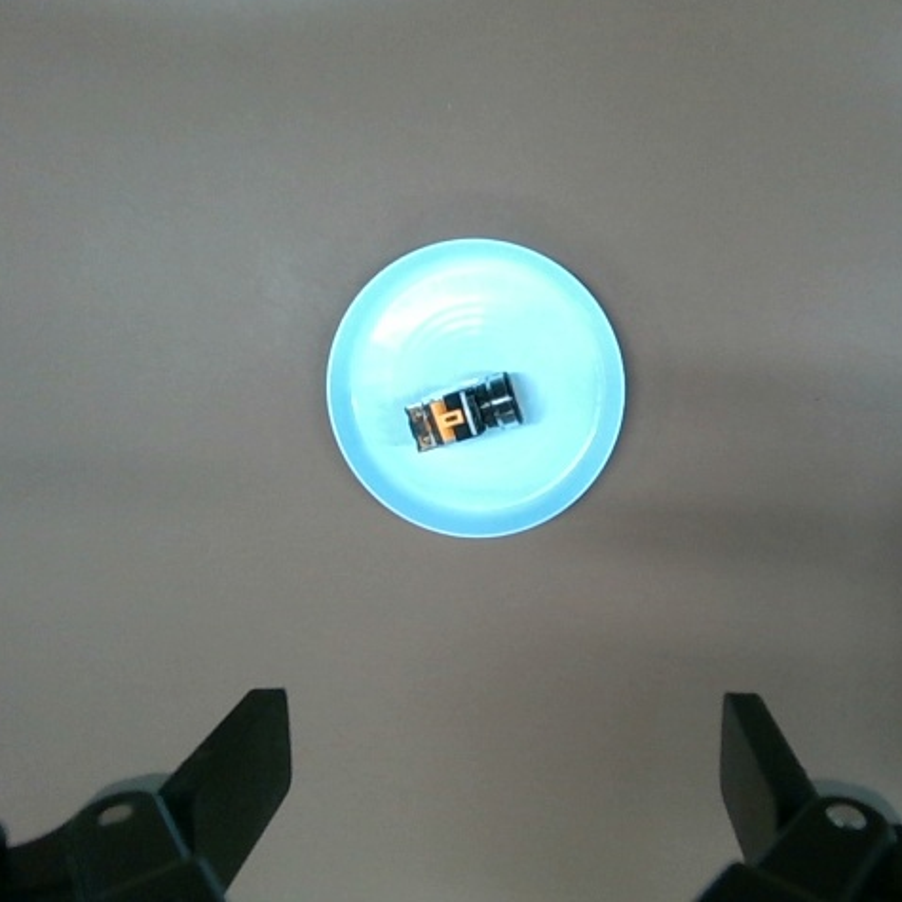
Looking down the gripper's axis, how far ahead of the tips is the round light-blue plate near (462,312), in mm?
311 millimeters more.

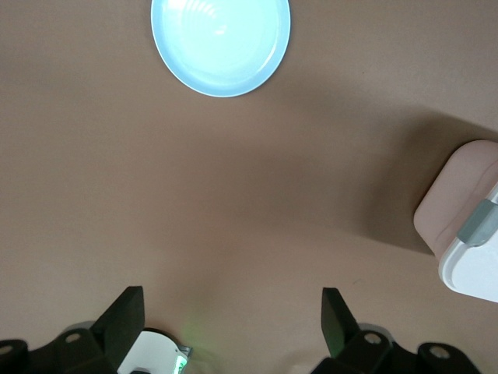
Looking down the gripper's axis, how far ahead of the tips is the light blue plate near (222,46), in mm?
282 millimeters more.

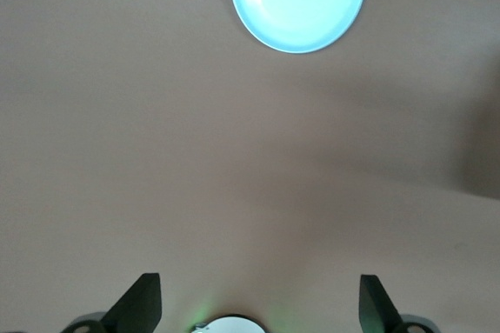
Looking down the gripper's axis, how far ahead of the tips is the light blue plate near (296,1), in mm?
340 millimeters more.

